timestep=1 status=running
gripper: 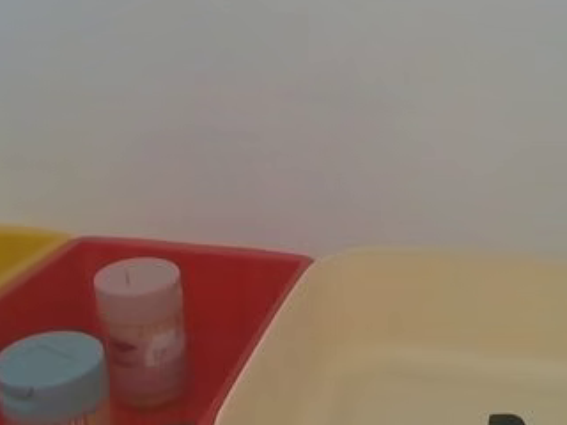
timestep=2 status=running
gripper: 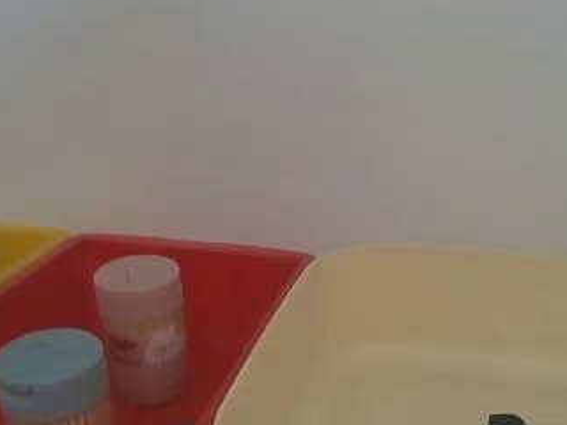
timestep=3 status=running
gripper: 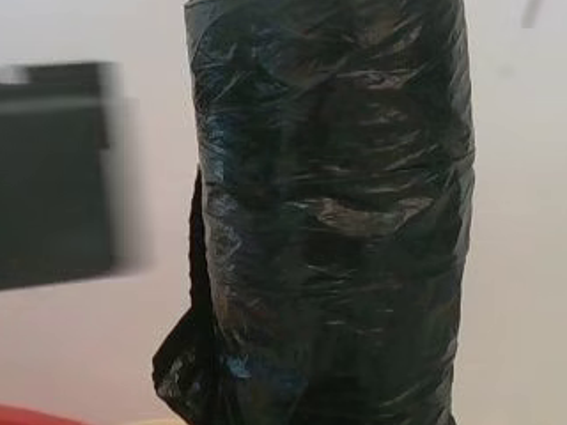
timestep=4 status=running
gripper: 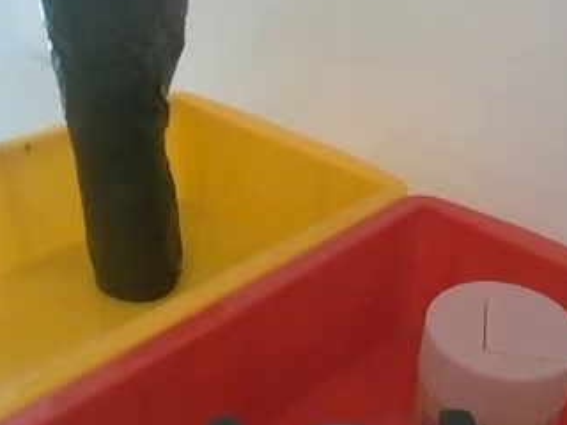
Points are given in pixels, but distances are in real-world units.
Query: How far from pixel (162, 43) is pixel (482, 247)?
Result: A string stretched from pixel (482, 247) to pixel (162, 43) would measure 6.4 inches.
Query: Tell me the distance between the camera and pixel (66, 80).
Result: Pixel (66, 80) appears at a camera distance of 12.1 inches.
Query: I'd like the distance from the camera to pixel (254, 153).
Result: The depth of pixel (254, 153) is 15.7 inches.
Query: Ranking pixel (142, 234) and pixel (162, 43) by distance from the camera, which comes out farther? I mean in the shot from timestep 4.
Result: Of pixel (142, 234) and pixel (162, 43), the one farther from the camera is pixel (142, 234).
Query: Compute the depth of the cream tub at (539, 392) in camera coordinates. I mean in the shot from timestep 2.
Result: Measured from the camera, the cream tub at (539, 392) is 16.5 inches away.
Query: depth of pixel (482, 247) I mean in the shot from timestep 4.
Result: Pixel (482, 247) appears at a camera distance of 11.9 inches.
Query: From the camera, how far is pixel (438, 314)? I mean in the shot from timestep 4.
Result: The camera sees pixel (438, 314) at a depth of 8.8 inches.
